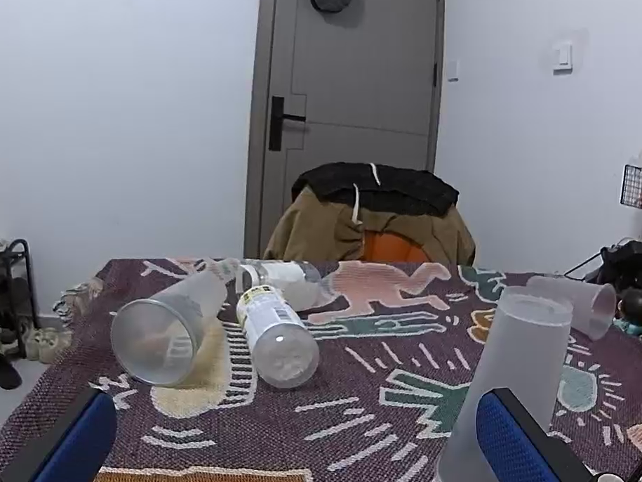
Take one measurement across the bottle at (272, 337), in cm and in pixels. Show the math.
Actual span ≈ 5.7 cm
Edges: (249, 349), (302, 322)
Span in pixels = √((302 - 249)² + (349 - 322)²) = 59 px
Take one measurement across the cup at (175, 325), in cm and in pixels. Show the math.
Actual span ≈ 7.7 cm
Edges: (129, 302), (203, 339)
Span in pixels = √((203 - 129)² + (339 - 302)²) = 83 px
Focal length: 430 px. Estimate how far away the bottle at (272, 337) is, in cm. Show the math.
Depth = focal length · actual span / span in pixels = 430 · 5.7 / 59 = 41.5 cm
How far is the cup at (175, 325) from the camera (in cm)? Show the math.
Depth = focal length · actual span / span in pixels = 430 · 7.7 / 83 = 39.9 cm
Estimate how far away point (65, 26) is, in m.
1.487
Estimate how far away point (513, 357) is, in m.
0.243
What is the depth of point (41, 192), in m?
1.684
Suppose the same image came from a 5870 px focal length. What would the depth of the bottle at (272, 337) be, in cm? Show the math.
Depth = focal length · actual span / span in pixels = 5870 · 5.7 / 59 = 567.1 cm
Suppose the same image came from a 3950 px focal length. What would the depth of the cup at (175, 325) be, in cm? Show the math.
Depth = focal length · actual span / span in pixels = 3950 · 7.7 / 83 = 366.4 cm
